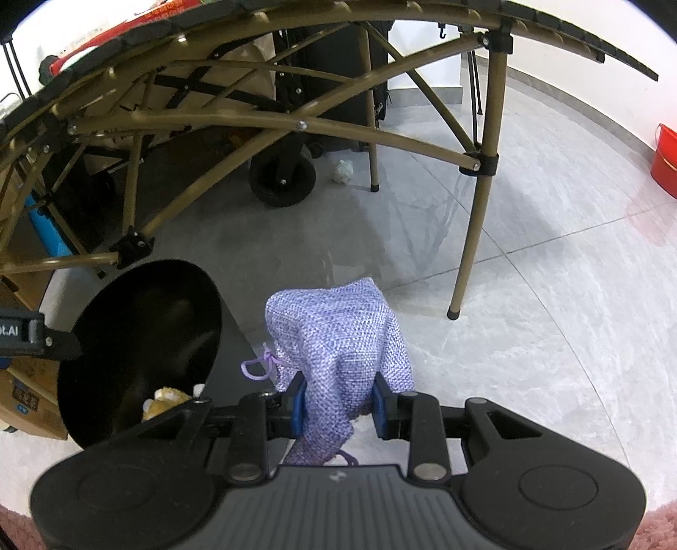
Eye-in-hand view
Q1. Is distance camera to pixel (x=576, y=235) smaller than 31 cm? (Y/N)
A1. N

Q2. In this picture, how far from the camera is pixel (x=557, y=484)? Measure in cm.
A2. about 4.3 cm

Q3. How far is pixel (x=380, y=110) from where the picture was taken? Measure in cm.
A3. about 83.5 cm

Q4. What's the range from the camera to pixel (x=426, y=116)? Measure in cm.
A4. about 111.7 cm

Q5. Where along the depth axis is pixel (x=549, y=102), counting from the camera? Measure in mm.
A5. about 1396 mm

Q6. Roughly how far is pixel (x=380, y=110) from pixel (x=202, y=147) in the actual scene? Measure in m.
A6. about 0.723 m

